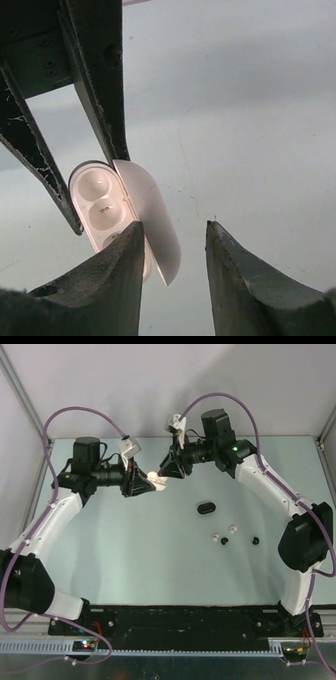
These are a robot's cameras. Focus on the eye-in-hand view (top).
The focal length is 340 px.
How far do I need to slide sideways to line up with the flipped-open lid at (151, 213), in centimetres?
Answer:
The lateral offset of the flipped-open lid at (151, 213) from the gripper fingertips is 1.0 centimetres to the left.
